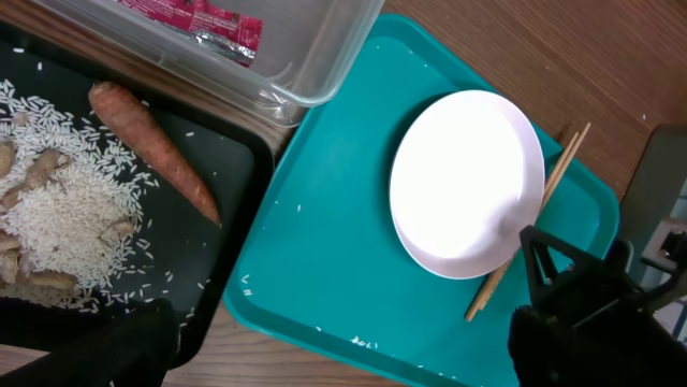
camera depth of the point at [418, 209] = 347 mm
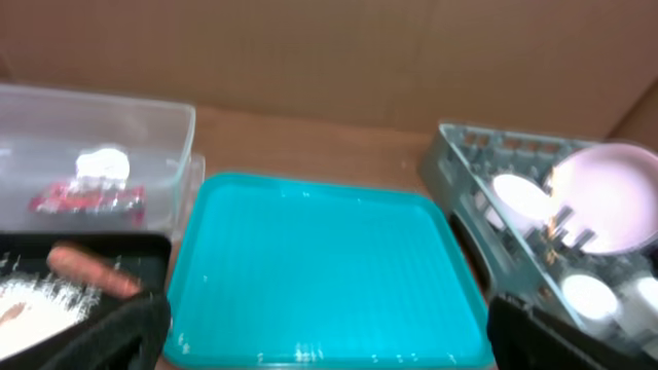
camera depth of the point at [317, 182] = 603 mm
